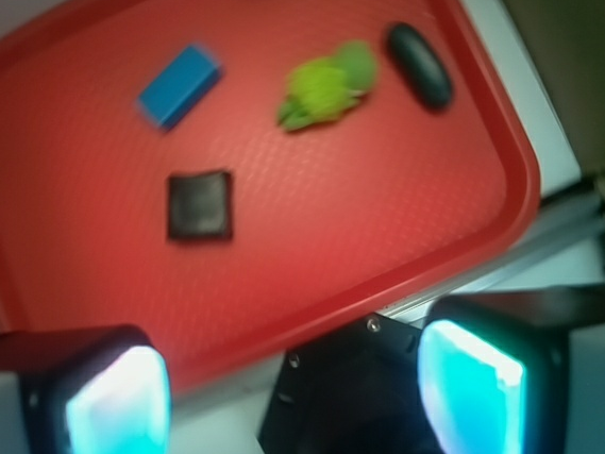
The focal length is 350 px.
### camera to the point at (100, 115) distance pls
0.257 meters

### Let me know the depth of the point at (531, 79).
0.272 meters

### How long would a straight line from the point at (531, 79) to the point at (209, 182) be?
0.267 meters

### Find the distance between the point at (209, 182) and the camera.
0.236 meters

